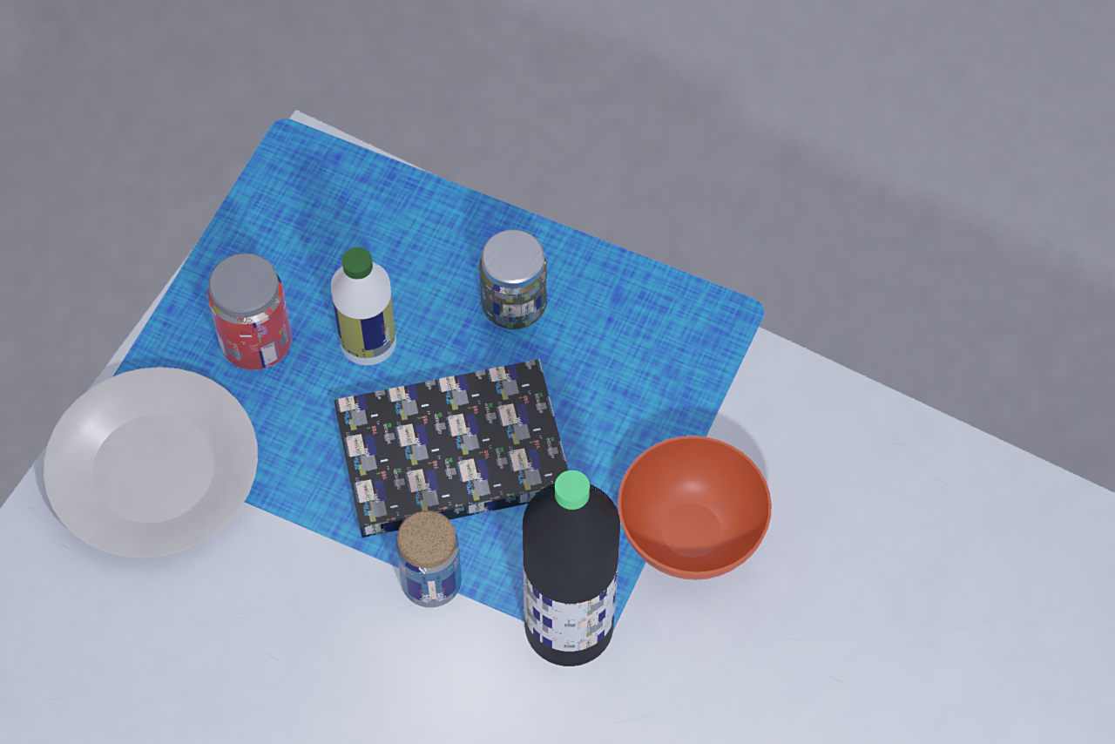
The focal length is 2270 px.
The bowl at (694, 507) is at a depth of 2.29m.
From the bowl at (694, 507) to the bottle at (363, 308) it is 0.39m.
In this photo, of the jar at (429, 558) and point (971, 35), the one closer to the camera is the jar at (429, 558).
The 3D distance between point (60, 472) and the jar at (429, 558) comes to 0.42m.
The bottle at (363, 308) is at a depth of 2.28m.
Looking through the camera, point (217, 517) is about 2.27m away.
